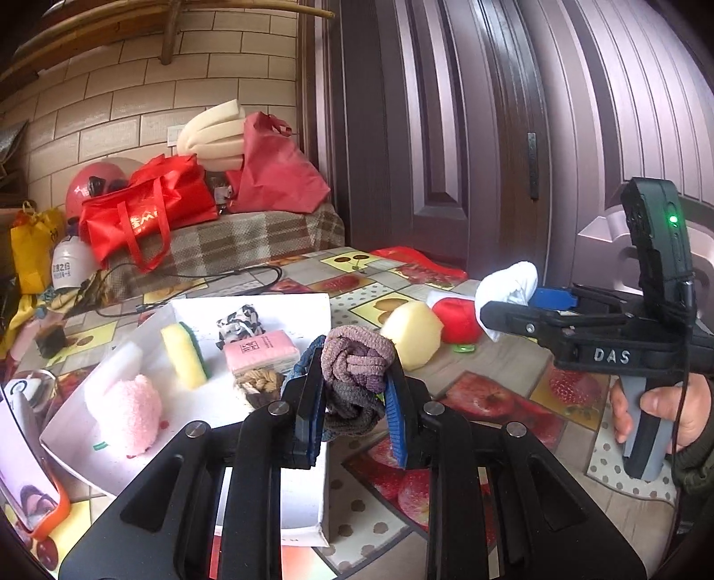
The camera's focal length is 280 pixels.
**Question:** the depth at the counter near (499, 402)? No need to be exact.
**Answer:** ~21 cm

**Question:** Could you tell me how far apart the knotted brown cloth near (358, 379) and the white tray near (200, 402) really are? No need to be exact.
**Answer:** ~21 cm

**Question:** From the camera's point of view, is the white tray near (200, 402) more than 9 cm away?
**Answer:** yes

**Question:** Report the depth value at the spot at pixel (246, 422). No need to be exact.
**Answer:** ~7 cm

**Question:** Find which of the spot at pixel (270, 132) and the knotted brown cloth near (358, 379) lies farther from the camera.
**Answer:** the spot at pixel (270, 132)

